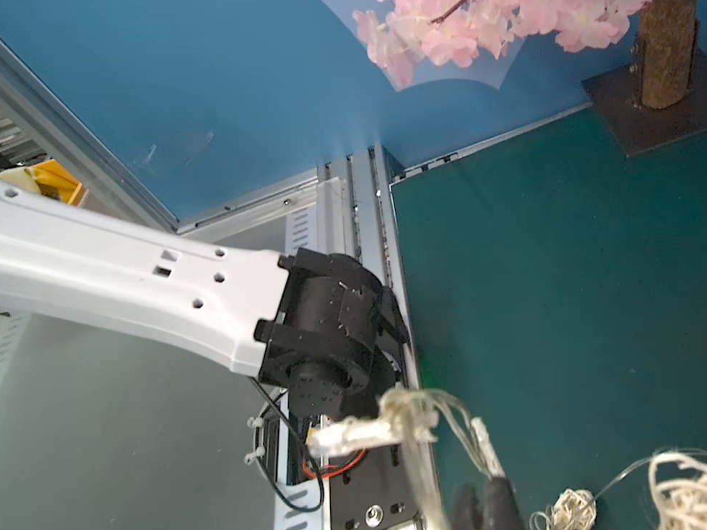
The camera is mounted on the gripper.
I'd like to know how much farther pixel (526, 202) is than pixel (13, 234) from where the camera is.
(a) 8.7 cm
(b) 18.9 cm
(b)
I'd like to know how much farther pixel (698, 401) is than pixel (501, 498) from where the camera is.
(a) 23.0 cm
(b) 48.7 cm
(a)
For this image, determine the depth of pixel (703, 58).
(a) 48.8 cm
(b) 32.0 cm
(a)
how far apart pixel (698, 401) and pixel (13, 234)
(a) 27.8 cm
(b) 44.1 cm
(b)
distance camera pixel (167, 518)
(a) 11.1 cm
(b) 22.8 cm
(c) 46.7 cm
(c)
Under 30 cm from the camera, pixel (280, 138)?
(a) Yes
(b) No
(b)
distance pixel (167, 518) and pixel (501, 498)
(a) 44.9 cm
(b) 78.0 cm
(a)
